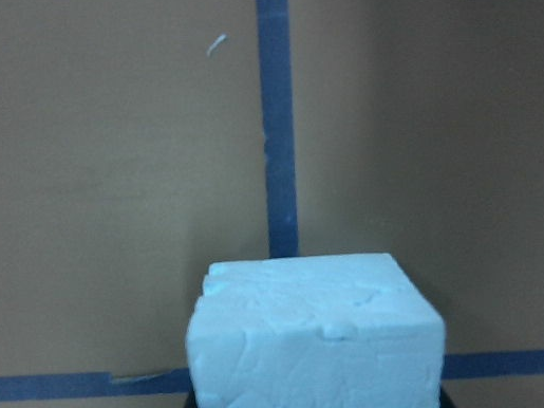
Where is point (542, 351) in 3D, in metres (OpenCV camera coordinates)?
(0.098, 0.053, 0.174)

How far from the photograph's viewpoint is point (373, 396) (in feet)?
0.359

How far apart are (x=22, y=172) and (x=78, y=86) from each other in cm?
3.4

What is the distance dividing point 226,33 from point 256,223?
6.1 centimetres

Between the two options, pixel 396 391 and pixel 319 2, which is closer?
pixel 396 391

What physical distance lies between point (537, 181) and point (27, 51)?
0.169m

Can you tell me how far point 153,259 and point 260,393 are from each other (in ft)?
0.238

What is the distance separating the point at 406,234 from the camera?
166 millimetres

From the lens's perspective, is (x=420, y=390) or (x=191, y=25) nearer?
(x=420, y=390)

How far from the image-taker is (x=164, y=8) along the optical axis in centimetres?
15.2

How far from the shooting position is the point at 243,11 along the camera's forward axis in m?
0.153

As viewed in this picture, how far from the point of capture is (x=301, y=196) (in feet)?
0.534

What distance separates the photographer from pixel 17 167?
160 millimetres

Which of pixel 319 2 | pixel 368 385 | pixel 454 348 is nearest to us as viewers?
pixel 368 385

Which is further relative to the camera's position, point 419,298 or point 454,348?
point 454,348

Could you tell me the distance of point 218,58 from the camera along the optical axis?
15.5cm

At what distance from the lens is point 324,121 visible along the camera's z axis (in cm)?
15.9

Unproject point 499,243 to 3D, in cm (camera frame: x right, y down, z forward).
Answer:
(7.8, 1.4, 16.7)

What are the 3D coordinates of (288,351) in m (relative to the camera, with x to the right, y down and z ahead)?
(0.004, 0.033, 0.107)

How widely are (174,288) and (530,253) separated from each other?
12.3cm

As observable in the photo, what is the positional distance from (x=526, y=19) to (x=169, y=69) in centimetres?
11.2

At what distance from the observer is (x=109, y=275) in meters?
0.167

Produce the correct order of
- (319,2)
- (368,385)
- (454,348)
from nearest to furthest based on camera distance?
(368,385), (319,2), (454,348)
